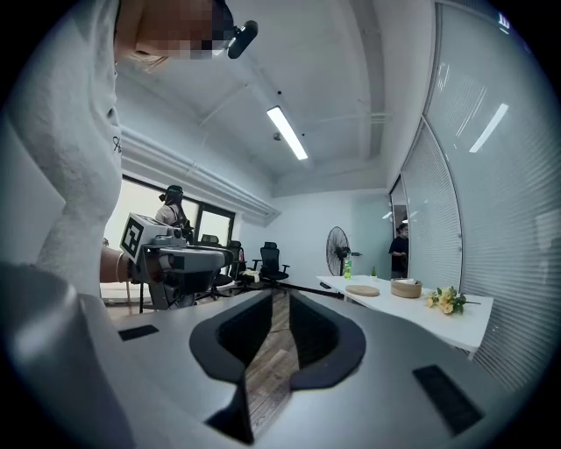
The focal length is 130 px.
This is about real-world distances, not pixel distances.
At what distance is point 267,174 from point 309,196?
145.6 cm

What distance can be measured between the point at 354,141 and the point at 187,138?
3.425 meters

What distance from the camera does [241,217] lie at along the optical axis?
306.2 cm

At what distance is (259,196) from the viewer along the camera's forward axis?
3.489 metres

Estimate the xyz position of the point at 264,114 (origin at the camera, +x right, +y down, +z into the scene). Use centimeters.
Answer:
(-33.0, -204.7, 202.0)

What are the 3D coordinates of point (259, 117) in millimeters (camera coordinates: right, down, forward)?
(-438, -2036, 2095)

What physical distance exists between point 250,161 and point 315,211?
6.826 feet

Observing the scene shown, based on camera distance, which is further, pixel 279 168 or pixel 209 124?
pixel 279 168

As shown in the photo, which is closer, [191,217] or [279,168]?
[191,217]

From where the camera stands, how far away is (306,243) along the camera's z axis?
319.0cm

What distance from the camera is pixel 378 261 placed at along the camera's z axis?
235.9 cm

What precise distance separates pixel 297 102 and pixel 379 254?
3298 mm

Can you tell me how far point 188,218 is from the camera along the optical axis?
2.236m

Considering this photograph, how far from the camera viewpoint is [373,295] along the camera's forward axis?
24.73 inches

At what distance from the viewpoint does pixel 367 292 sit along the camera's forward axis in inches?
25.76

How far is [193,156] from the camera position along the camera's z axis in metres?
1.908

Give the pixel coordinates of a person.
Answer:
(401, 250)

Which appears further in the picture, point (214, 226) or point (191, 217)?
point (214, 226)
